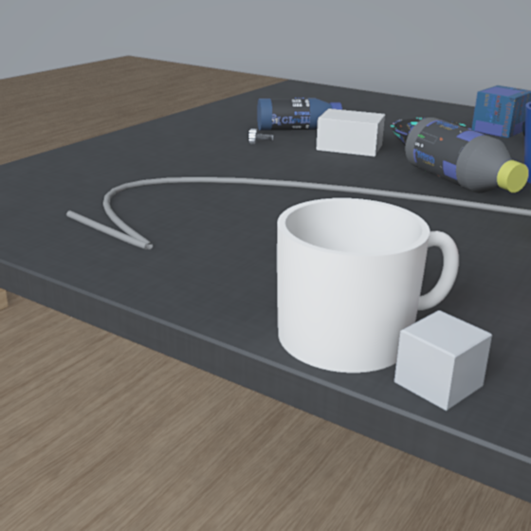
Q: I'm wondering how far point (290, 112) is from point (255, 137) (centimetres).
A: 7.8 cm
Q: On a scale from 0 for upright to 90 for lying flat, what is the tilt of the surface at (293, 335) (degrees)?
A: 3 degrees
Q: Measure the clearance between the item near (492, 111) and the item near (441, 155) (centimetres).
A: 17.3 cm
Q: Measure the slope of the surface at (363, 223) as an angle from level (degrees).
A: 89 degrees
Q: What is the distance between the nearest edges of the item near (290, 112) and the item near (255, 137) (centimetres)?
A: 4.0 cm
